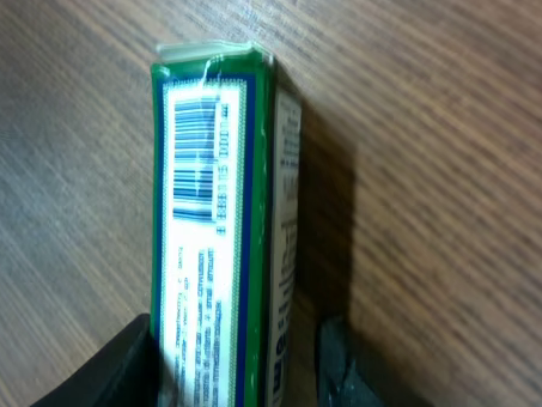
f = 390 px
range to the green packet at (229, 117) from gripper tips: 5 centimetres
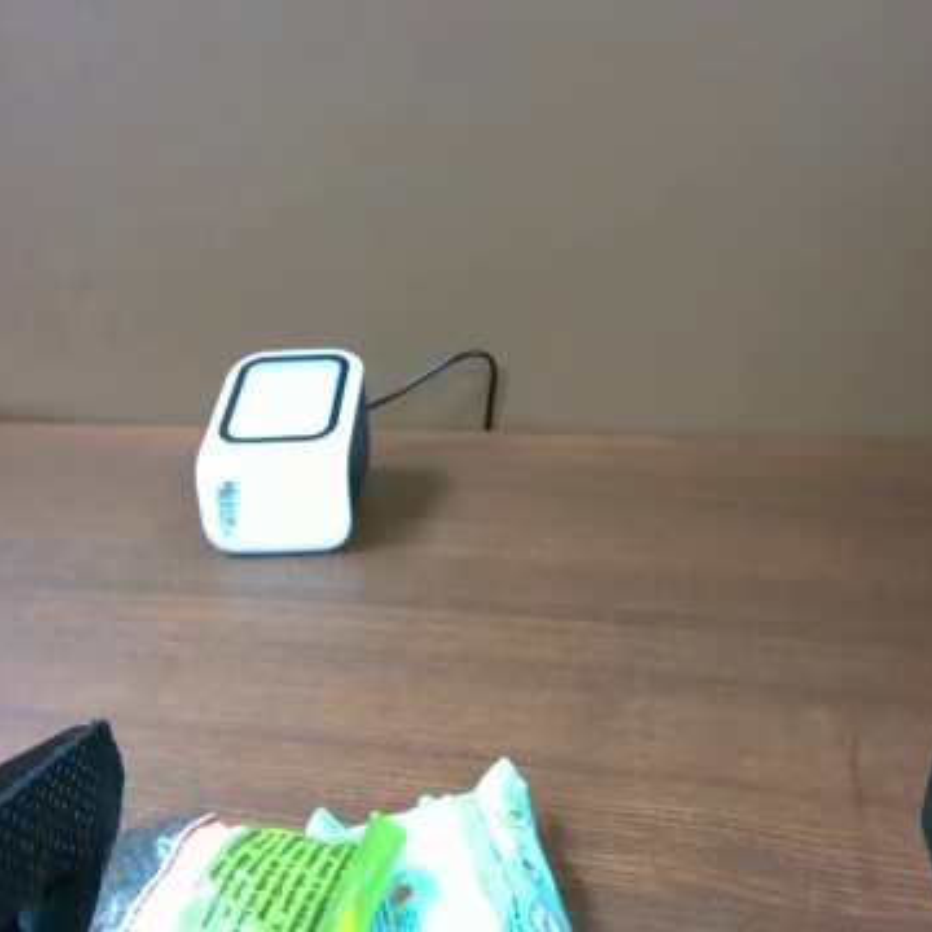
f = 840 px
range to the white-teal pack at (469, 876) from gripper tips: 19 centimetres
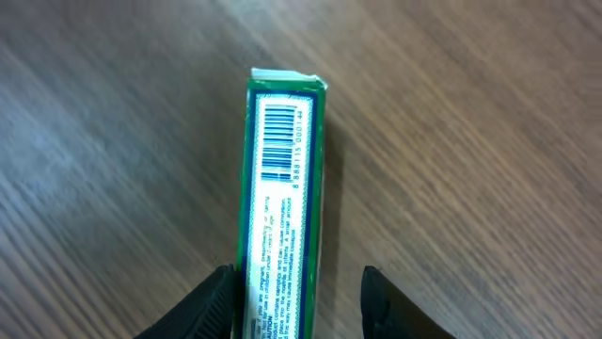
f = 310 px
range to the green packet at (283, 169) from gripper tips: 4 centimetres
